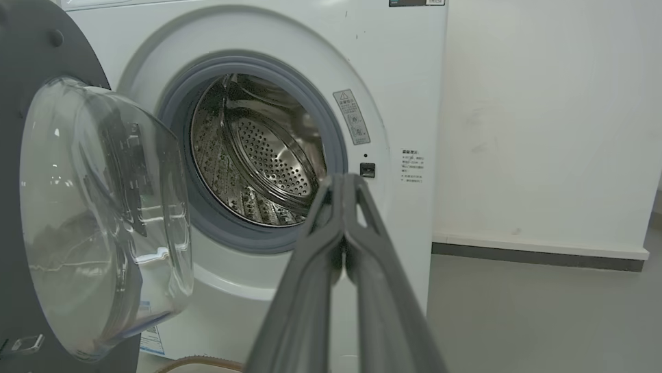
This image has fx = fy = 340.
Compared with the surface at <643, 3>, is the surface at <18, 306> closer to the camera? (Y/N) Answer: Y.
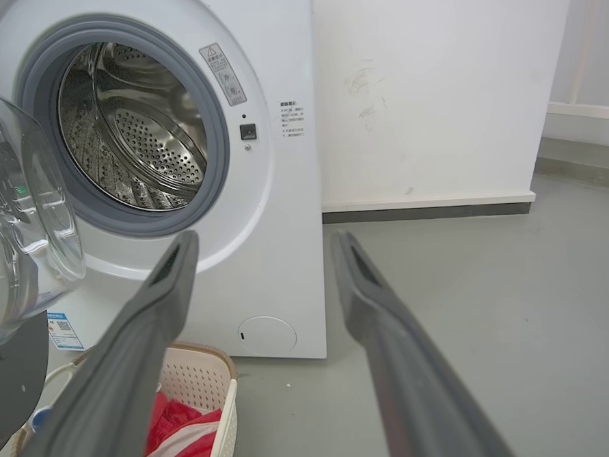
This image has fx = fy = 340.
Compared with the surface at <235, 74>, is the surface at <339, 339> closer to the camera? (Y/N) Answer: N.
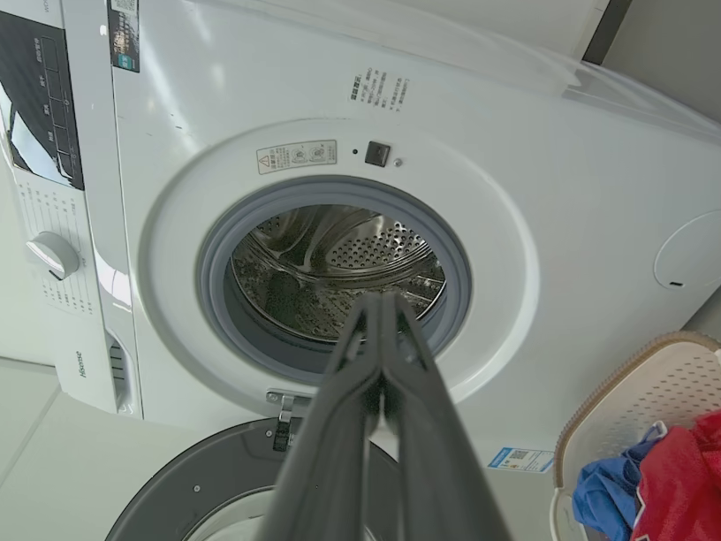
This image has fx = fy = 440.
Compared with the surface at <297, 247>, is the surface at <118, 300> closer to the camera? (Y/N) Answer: Y.
